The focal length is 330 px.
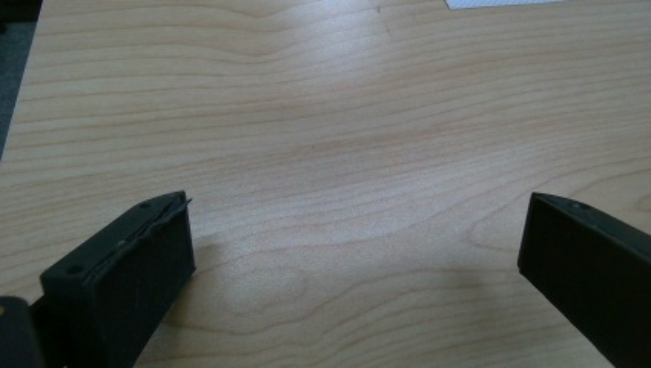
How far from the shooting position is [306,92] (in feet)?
0.434

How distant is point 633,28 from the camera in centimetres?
16.9

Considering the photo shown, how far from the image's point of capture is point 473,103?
137mm

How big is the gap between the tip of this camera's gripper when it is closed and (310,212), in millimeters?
15

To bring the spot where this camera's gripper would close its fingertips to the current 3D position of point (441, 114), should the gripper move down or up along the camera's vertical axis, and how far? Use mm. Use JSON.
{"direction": "up", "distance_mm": 36}

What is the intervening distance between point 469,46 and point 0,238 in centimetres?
19.0

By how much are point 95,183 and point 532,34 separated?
7.76 inches

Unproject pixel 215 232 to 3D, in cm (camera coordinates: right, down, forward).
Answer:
(-3.5, 1.5, 10.5)

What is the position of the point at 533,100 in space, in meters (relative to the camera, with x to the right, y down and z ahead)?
(0.088, -0.036, 0.141)

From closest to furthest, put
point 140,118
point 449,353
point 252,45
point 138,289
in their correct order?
point 138,289, point 449,353, point 140,118, point 252,45

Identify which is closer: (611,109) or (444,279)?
(444,279)

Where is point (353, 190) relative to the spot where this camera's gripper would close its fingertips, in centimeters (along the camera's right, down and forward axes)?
(0.0, -0.5, 0.2)

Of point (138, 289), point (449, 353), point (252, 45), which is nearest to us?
point (138, 289)

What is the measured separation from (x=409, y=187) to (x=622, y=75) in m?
0.124

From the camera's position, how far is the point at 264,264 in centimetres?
10.2

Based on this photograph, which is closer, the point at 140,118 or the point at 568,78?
the point at 140,118

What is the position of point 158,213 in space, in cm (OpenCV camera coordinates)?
(-3.7, 0.7, 7.3)

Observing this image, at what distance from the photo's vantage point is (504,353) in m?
0.095

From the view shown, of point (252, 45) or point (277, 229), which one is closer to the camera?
point (277, 229)

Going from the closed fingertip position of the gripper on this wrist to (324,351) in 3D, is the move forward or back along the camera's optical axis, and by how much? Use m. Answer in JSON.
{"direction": "back", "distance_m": 0.021}

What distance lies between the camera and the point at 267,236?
0.106 metres

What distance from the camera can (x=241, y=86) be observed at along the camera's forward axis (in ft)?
0.430

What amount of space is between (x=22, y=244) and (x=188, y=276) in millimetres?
54

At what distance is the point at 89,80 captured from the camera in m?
0.127

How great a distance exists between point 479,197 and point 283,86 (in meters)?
0.085

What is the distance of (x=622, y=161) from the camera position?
13.0cm

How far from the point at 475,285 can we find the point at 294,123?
8.3cm
